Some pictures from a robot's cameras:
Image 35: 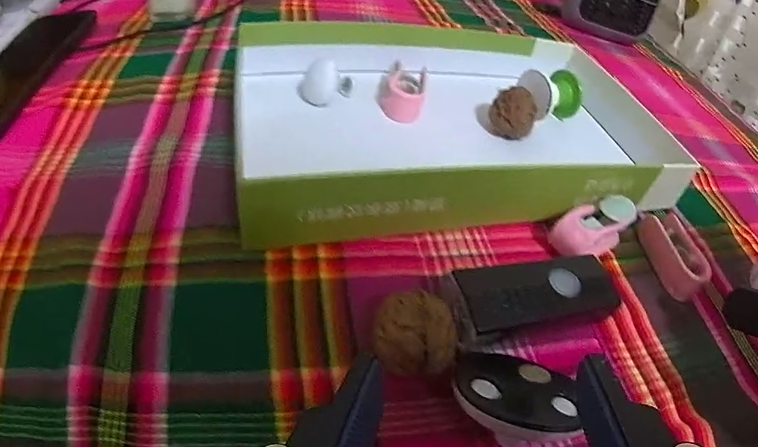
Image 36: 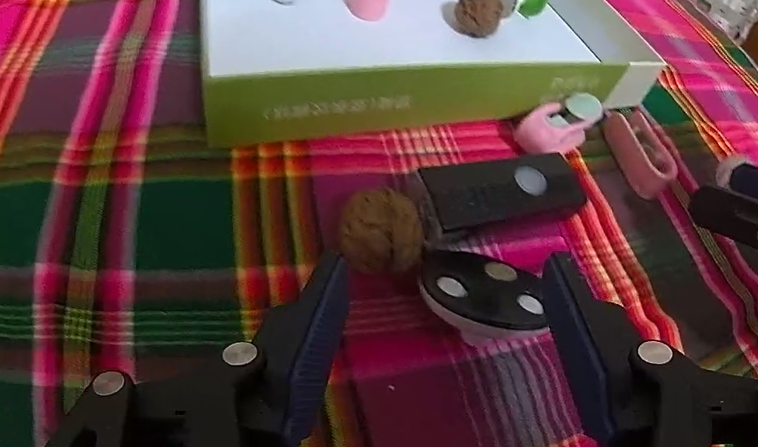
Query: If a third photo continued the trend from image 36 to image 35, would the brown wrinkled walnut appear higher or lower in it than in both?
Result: lower
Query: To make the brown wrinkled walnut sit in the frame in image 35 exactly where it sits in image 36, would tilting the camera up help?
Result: no
